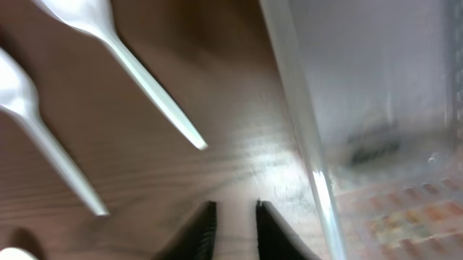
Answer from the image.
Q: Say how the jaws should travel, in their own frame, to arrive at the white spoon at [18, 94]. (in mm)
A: 156 millimeters to the left, 21 millimeters up, 93 millimeters forward
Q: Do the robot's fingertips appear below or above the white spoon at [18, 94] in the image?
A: below
